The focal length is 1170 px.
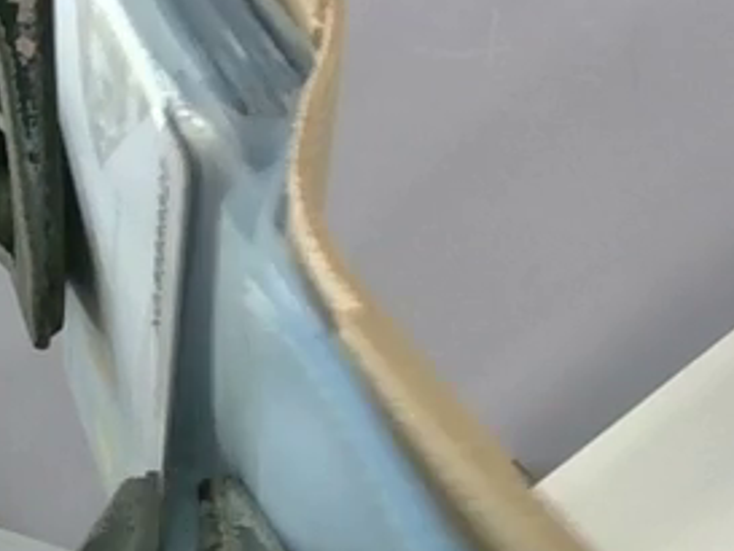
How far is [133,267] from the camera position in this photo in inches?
5.33

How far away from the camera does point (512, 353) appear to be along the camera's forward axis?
2.375 feet

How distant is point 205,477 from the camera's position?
13.1 centimetres

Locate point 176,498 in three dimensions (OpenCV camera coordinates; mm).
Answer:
(-23, 27, 136)

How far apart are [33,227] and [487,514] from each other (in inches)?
3.58

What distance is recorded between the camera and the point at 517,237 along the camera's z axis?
69.8cm

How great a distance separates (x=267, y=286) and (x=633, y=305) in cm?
62.5

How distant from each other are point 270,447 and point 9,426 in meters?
0.663

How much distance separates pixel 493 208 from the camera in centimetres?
69.2

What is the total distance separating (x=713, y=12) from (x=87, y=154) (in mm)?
560

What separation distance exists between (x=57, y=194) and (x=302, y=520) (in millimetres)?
72

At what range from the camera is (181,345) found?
125mm

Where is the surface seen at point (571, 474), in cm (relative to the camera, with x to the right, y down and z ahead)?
(11.4, 11.5, 68.0)

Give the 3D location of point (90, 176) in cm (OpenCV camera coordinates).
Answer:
(-3.6, -1.3, 15.0)

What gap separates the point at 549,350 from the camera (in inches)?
28.46

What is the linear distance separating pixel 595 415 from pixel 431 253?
147 mm

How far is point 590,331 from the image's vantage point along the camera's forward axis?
719 mm

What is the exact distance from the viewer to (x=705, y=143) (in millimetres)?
679
